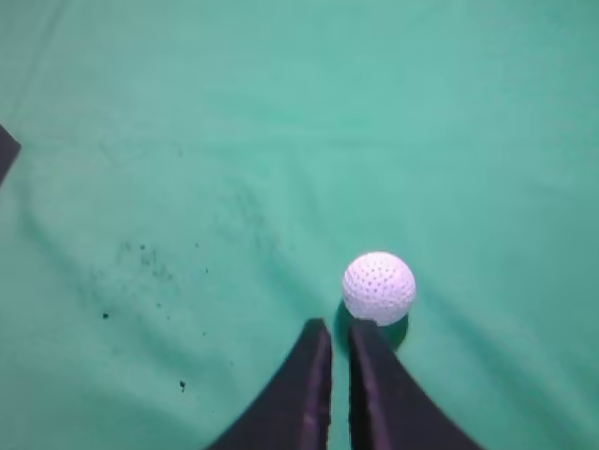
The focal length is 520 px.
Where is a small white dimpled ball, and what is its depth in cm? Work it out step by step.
Location: (379, 287)
Endpoints: (343, 288), (416, 288)
Span in pixels = 416 - 343 = 73 px
True span ~ 3.9 cm
Distance from the camera = focal length * true span / span in pixels = 520 * 3.9 / 73 = 27.8 cm
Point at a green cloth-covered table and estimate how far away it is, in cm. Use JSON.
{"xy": [506, 131], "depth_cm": 36.3}
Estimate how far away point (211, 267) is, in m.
0.324
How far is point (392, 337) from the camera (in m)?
0.293
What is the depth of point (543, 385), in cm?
27.4
